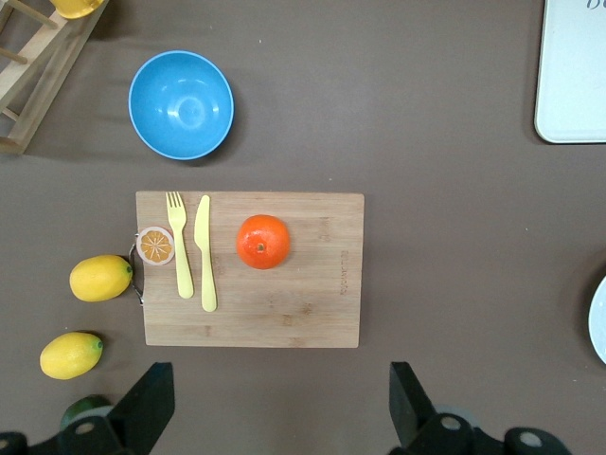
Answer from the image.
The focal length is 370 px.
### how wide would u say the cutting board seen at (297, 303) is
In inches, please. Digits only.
12.6

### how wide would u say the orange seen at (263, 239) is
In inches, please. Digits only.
2.7

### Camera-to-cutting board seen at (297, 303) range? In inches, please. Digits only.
21.8

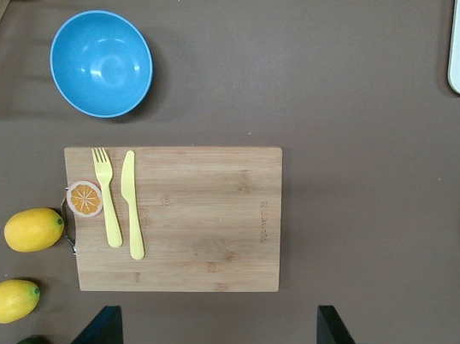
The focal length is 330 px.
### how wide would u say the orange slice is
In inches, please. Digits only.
2.1

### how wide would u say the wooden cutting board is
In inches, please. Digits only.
12.7

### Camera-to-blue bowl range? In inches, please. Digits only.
18.3

